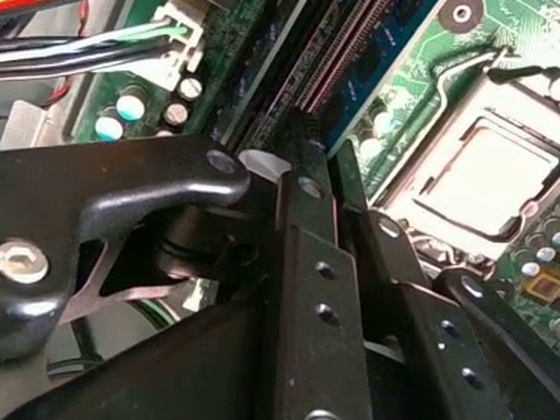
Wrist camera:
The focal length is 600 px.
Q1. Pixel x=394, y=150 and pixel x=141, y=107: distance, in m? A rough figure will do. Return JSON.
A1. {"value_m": 0.08}

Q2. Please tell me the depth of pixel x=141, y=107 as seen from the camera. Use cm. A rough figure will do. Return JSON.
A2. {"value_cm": 17}

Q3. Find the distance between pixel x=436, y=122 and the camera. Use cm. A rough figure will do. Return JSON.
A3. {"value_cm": 18}

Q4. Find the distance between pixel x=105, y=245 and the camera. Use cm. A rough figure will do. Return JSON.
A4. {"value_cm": 10}

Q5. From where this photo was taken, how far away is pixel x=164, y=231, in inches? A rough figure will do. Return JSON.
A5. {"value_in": 4}

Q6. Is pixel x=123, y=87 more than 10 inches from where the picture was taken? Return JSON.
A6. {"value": false}

